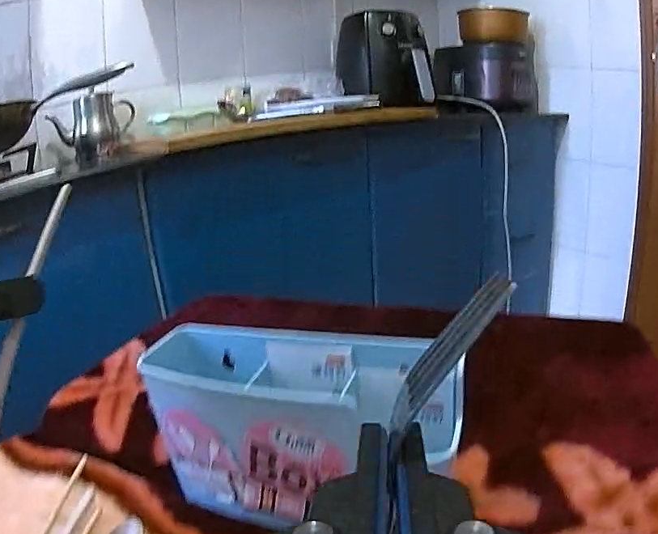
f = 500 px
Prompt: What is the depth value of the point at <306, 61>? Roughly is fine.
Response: 1.43 meters

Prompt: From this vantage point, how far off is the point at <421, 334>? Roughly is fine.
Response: 0.50 meters

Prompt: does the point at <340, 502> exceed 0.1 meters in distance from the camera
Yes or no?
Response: no

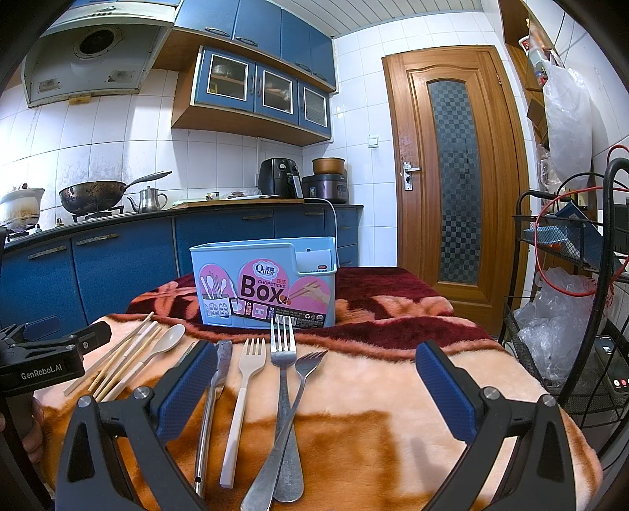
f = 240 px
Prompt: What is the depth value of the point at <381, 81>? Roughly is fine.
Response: 1.26 meters

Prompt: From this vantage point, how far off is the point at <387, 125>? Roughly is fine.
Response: 1.35 meters

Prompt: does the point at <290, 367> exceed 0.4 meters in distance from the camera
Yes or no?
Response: no

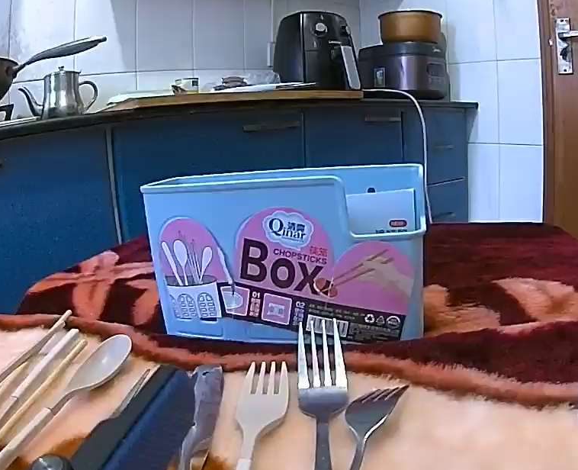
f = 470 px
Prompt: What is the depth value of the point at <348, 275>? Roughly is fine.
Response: 0.28 meters

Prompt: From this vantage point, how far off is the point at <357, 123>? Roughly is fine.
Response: 1.19 meters

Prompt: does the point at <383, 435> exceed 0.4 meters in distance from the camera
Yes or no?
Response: no

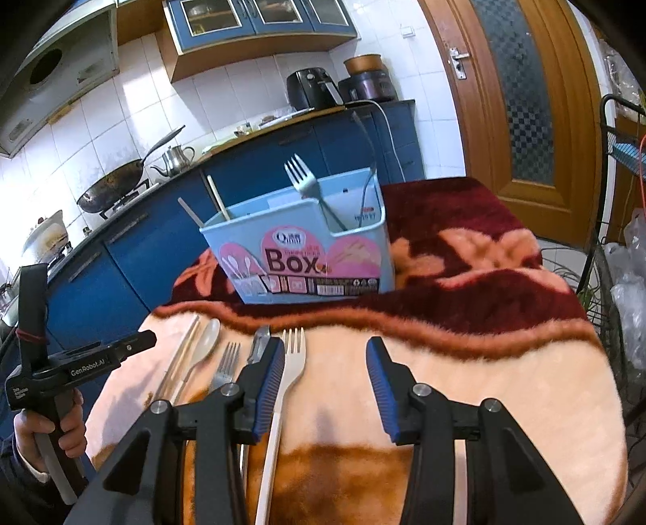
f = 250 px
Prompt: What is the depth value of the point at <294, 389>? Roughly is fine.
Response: 0.18 meters

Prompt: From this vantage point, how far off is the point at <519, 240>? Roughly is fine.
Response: 0.22 meters

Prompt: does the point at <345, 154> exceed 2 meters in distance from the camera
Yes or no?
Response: no

